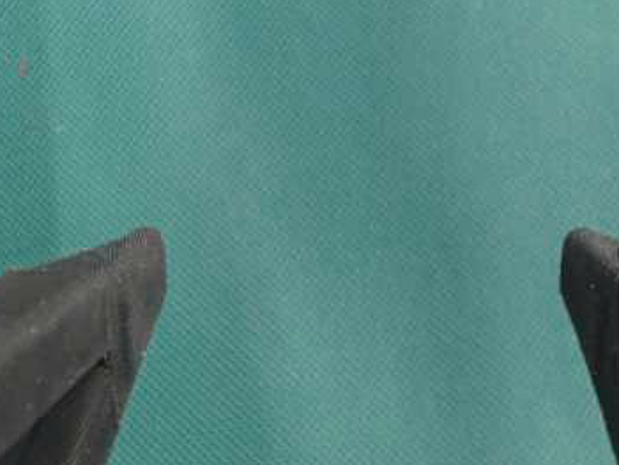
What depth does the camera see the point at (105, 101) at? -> 248 mm
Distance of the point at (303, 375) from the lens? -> 236 mm
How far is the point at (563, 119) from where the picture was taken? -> 239 mm
